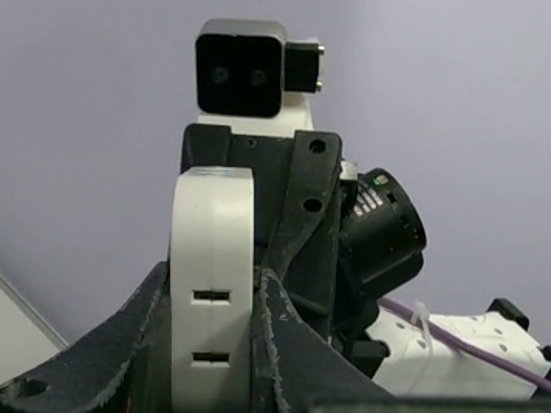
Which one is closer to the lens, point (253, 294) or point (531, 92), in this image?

point (253, 294)

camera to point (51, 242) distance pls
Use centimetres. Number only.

86.8

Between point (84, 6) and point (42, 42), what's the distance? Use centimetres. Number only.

8.1

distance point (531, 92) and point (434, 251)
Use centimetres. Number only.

23.0

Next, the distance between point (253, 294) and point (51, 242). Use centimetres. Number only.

81.3

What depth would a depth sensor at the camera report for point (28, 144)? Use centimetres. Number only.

86.7

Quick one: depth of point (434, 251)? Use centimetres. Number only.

78.8

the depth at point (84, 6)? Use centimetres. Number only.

84.3

